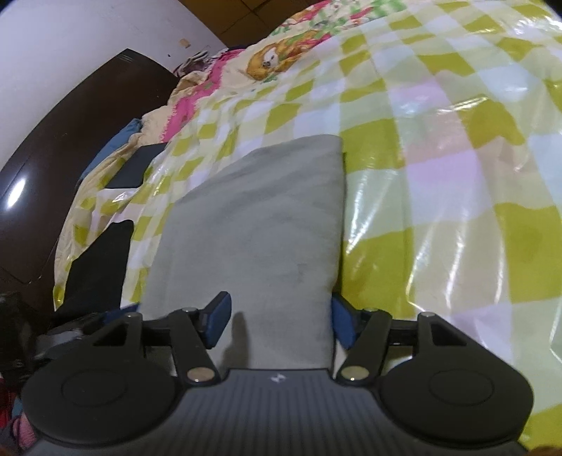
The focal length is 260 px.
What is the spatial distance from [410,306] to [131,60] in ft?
5.592

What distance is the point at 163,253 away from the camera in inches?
9.03

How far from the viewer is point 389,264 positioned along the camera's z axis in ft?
0.454

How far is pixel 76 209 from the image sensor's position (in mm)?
607

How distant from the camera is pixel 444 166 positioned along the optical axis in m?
0.146

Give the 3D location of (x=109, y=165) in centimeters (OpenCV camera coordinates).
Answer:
(-56.2, -23.8, 72.7)

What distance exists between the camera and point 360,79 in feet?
0.908

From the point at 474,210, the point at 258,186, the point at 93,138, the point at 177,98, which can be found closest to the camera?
the point at 474,210

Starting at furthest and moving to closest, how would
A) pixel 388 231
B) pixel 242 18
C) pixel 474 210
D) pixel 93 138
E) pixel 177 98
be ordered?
pixel 242 18, pixel 177 98, pixel 93 138, pixel 388 231, pixel 474 210

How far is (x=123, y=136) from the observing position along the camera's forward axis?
2.701 ft

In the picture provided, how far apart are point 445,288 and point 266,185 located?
14.2 cm

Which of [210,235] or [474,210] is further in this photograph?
[210,235]

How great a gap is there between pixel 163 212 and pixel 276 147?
11.32 inches

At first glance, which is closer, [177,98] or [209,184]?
[209,184]

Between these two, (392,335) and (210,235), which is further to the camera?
(210,235)

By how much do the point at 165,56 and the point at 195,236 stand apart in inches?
73.29

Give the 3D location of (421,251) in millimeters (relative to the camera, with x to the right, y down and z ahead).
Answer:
(80, 9, 129)

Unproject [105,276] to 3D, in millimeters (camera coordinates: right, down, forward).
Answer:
(-315, 75, 402)

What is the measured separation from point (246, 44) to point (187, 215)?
232.3cm

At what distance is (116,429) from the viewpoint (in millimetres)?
33

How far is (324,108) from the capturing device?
0.850 feet

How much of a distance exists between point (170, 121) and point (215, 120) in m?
0.465

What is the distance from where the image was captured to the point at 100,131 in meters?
0.925
